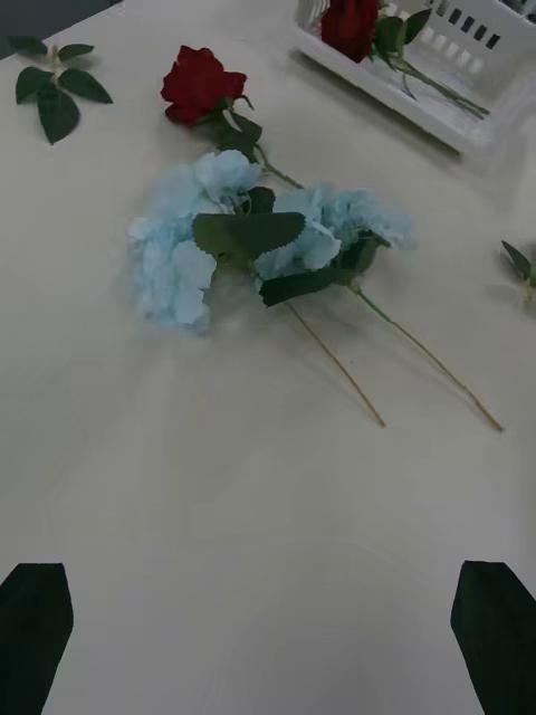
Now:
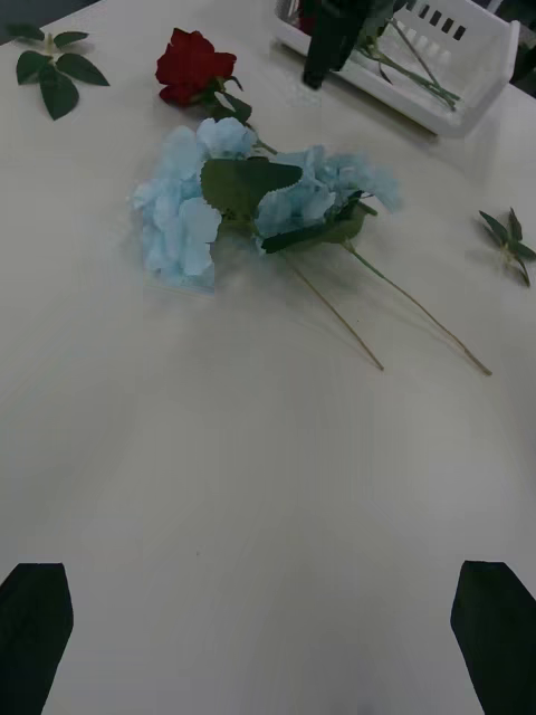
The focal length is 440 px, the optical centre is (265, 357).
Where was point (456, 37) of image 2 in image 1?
[488, 46]
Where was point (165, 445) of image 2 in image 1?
[145, 511]
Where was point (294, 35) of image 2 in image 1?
[313, 45]
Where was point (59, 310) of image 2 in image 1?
[42, 358]
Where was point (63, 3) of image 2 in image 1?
[71, 11]
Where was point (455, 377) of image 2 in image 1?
[462, 432]
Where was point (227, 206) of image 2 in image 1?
[222, 251]
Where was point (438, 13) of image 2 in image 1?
[470, 19]
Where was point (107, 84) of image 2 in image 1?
[111, 101]
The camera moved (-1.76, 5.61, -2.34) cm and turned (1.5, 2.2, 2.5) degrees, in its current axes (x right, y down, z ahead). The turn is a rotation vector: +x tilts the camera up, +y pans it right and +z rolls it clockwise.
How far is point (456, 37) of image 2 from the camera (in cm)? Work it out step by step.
Match in image 1: (488, 46)
Lens distortion: too large to triangulate
Depth: about 77.7 cm
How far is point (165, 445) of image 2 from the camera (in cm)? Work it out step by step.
Match in image 1: (145, 511)
Lens distortion: small
Without the rotation = (145, 511) rotated by (-1.5, -2.2, -2.5) degrees = (133, 531)
Shift in y = 531 - 445 = 86 px
Pixels from centre = 531 - 357 = 174 px
Depth = (focal length * move down - pixels from centre * move ahead) / shift = (440 * 5.61 - 174 * (-2.34)) / 86 = (2468.4 - (-407.16)) / 86 = 2875.56 / 86 = 33.4 cm
